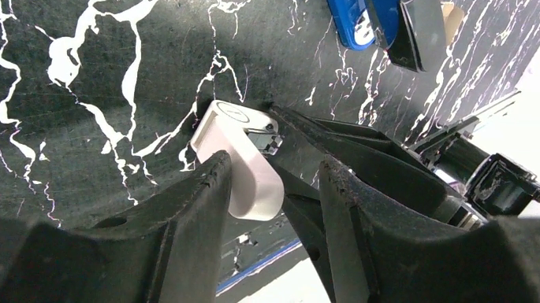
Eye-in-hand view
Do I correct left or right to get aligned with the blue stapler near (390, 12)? Right
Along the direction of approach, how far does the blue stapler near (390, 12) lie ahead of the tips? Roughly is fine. 7 cm
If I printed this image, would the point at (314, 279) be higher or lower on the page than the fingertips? Lower
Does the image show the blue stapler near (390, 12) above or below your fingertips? Above
